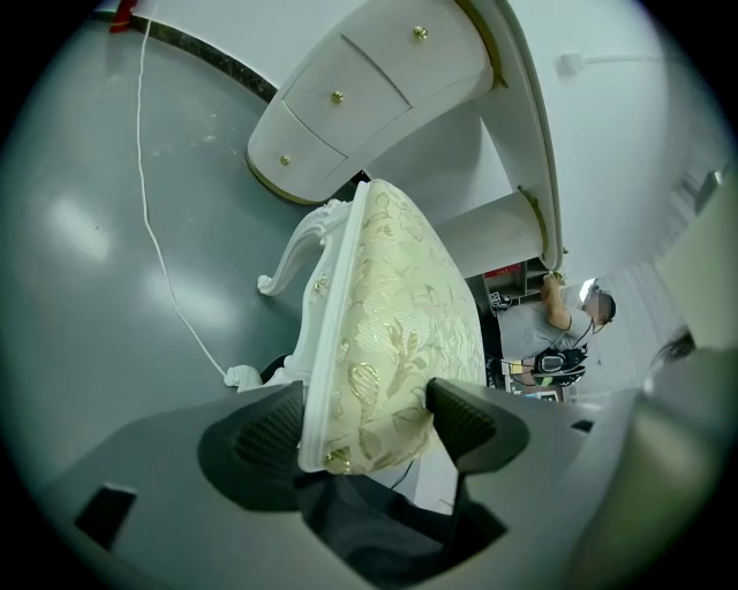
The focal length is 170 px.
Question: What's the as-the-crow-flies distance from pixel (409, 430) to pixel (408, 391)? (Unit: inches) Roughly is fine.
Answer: around 1 in

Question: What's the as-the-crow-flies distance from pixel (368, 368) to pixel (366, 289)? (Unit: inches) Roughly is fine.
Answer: around 2 in

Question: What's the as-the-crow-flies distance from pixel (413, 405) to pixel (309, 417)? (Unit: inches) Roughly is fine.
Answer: around 2 in

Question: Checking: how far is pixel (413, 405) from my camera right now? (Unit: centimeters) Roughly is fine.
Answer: around 8 cm

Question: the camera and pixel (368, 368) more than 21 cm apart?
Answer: no

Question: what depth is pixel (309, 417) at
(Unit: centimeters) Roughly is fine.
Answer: around 7 cm

